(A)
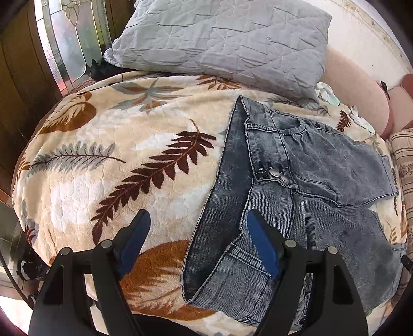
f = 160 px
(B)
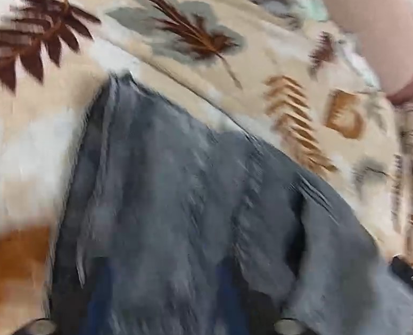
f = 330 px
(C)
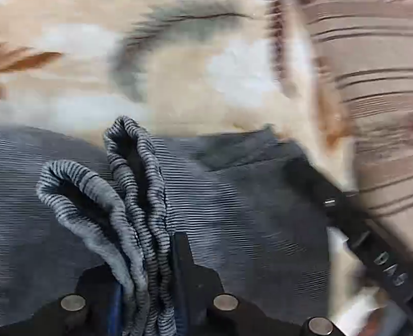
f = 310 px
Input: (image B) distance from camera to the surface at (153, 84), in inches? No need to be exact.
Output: 10
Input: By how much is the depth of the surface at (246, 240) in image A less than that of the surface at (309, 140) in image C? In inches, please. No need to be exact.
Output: 9
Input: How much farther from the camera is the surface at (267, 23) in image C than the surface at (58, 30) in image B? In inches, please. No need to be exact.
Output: 8
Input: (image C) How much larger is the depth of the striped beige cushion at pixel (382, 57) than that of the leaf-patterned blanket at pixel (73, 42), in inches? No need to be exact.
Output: 8
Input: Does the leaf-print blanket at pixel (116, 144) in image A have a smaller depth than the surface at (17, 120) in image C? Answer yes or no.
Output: no
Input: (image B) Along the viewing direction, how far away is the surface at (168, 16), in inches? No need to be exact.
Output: 11
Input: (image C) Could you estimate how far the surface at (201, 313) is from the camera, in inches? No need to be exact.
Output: 3
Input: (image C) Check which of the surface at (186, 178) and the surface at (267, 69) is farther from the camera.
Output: surface at (267, 69)
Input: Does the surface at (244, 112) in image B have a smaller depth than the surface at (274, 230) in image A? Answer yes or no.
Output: no
